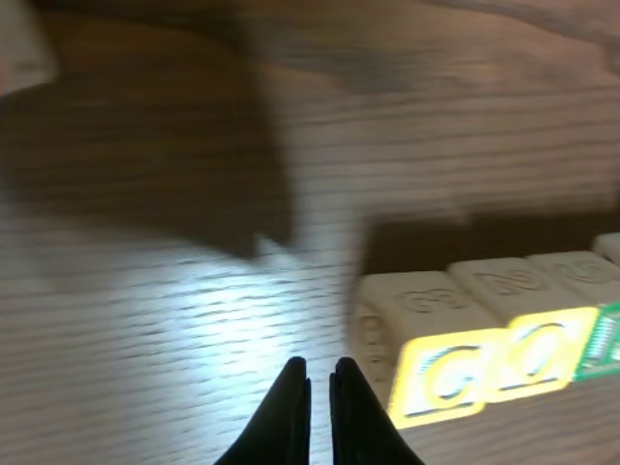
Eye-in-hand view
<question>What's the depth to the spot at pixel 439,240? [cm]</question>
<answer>Its depth is about 12.6 cm.</answer>
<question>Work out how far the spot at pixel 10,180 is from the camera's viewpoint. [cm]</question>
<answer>The camera is 8.8 cm from the spot at pixel 10,180.</answer>
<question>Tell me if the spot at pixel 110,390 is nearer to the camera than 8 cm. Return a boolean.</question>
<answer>false</answer>
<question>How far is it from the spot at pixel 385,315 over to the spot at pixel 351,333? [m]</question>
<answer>The distance is about 0.025 m.</answer>
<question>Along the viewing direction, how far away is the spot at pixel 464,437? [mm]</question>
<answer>It's about 172 mm away.</answer>
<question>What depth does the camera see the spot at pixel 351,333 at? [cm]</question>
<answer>Around 13.0 cm.</answer>
